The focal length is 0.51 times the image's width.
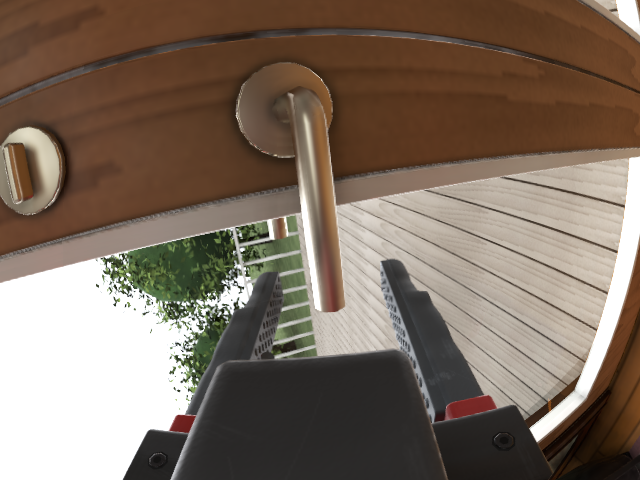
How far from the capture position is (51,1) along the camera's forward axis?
0.12 metres

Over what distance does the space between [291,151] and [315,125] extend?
0.05 meters

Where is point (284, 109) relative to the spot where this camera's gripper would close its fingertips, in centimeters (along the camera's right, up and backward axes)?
(-2.4, 8.7, 1.1)

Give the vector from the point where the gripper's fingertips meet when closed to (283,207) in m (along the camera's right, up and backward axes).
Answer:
(-0.029, 0.042, -0.040)

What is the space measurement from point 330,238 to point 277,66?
10.8 centimetres

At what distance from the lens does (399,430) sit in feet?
0.11

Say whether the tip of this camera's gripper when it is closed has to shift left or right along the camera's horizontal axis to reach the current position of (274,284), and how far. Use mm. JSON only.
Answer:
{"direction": "left", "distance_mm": 27}

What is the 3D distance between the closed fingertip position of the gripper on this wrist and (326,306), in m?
0.02

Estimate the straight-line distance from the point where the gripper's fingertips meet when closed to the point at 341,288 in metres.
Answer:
0.01

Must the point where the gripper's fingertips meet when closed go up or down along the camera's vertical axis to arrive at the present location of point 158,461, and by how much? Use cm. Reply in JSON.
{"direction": "down", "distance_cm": 2.3}

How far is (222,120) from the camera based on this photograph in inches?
7.21

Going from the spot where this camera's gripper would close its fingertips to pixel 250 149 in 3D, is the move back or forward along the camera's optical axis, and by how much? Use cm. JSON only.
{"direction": "forward", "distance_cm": 2.6}

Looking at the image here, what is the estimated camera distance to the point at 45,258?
162 millimetres

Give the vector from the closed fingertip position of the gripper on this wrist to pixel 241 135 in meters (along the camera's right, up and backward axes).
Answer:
(-0.054, 0.085, -0.022)

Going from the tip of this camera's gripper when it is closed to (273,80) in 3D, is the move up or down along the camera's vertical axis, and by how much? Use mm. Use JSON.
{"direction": "up", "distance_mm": 115}

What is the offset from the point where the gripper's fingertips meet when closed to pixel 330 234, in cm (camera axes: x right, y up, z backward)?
(0.0, 2.4, 0.6)

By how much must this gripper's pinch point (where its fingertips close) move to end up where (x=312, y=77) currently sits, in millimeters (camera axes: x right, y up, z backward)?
(-10, 120, -16)

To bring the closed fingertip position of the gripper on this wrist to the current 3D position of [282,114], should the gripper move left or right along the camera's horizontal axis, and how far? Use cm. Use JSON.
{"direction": "left", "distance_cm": 2.6}

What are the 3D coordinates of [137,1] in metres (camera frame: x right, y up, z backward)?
(-0.112, 0.146, -0.141)

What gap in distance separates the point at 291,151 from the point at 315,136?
0.05m
